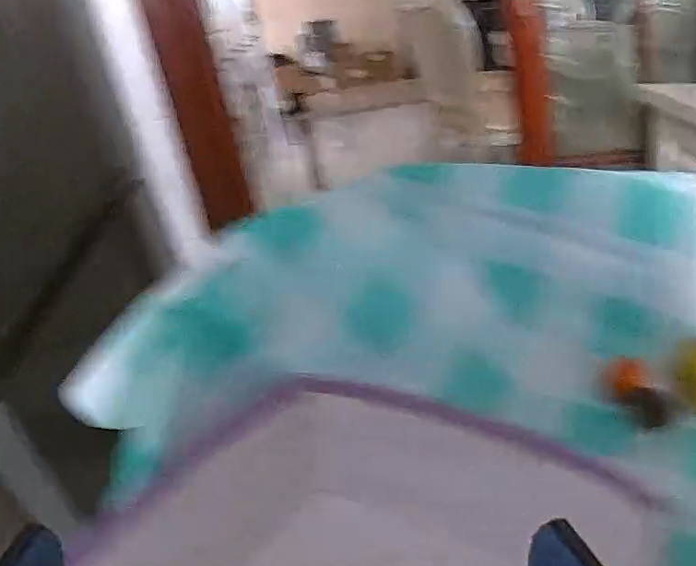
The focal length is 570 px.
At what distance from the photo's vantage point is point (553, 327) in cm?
52.1

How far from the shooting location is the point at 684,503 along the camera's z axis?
0.38m

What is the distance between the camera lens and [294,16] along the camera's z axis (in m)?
4.65

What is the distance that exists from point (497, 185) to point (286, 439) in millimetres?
322

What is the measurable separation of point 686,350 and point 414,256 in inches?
10.68

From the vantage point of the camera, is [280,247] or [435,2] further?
[435,2]

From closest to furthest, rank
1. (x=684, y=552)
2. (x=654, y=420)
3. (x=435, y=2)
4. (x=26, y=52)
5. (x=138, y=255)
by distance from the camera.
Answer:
(x=684, y=552)
(x=654, y=420)
(x=26, y=52)
(x=138, y=255)
(x=435, y=2)

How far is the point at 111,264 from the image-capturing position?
932 mm

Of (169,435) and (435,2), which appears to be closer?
(169,435)

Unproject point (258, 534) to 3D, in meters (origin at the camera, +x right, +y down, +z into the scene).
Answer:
(-0.063, 0.181, 0.380)

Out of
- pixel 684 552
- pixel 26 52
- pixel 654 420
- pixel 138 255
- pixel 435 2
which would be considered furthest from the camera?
pixel 435 2

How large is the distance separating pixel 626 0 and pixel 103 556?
1655 mm

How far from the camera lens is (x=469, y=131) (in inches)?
89.49

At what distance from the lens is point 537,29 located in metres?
1.15

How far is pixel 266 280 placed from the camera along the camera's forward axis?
1.281 feet

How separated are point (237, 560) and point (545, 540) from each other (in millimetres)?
333

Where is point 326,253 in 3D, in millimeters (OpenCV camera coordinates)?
(-16, -22, 433)

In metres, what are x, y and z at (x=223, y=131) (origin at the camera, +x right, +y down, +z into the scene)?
(-0.258, -0.330, 1.172)

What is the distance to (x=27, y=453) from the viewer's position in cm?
53.3

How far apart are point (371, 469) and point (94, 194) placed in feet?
2.44

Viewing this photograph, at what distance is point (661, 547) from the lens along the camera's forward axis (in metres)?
0.34

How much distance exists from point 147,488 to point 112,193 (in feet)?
2.62

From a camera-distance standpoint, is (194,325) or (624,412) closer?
(194,325)
